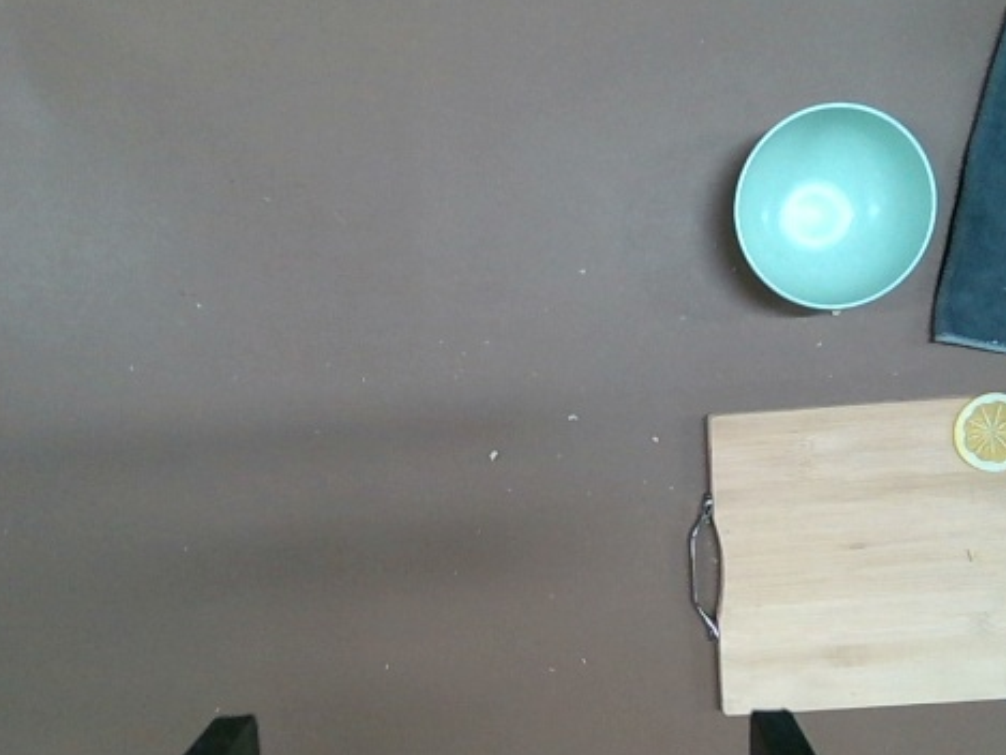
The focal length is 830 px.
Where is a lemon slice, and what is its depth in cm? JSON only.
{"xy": [994, 430], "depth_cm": 60.3}
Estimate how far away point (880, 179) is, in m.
0.57
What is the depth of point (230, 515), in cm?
64.1
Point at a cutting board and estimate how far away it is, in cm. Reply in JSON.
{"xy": [880, 560], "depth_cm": 62.1}
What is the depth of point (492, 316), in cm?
61.4
